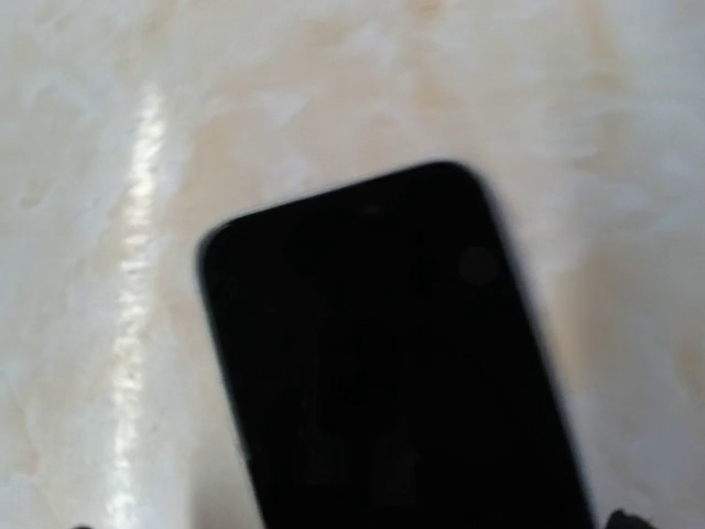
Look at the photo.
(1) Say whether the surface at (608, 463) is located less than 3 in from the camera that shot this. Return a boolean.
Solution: false
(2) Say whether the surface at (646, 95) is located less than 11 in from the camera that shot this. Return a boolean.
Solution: true
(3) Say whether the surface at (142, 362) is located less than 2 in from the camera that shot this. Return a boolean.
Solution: false
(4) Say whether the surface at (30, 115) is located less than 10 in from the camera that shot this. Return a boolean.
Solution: true
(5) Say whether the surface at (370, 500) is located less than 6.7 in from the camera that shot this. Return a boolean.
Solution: true
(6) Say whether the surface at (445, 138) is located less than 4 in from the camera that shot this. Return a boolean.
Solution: false
